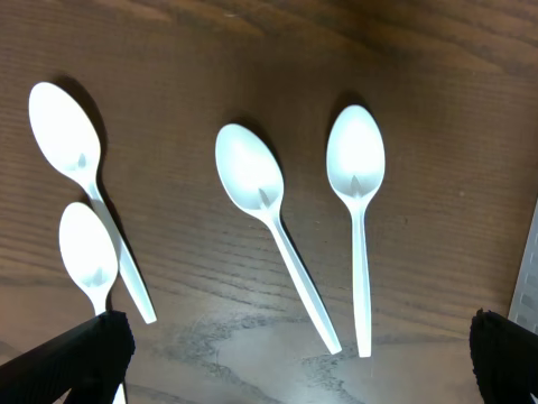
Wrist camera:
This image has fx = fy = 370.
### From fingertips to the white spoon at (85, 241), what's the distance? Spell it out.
twenty centimetres

